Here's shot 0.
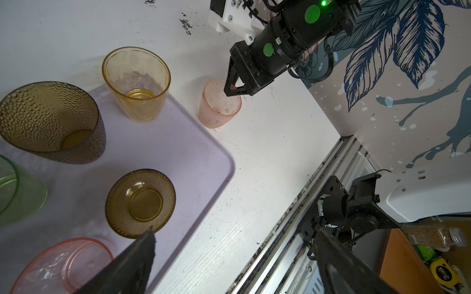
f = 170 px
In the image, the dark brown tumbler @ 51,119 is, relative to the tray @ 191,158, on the left.
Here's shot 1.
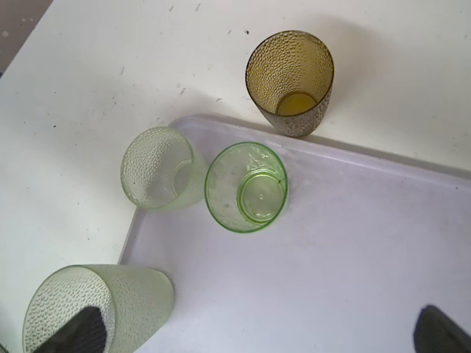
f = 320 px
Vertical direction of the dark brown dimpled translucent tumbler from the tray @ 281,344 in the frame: up
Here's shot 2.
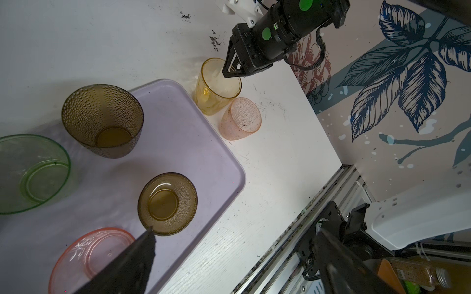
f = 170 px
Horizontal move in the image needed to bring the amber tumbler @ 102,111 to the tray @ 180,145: right.
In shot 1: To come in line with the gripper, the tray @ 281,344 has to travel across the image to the left.
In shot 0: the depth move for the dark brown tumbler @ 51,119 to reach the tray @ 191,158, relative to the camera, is farther
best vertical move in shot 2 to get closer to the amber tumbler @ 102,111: up
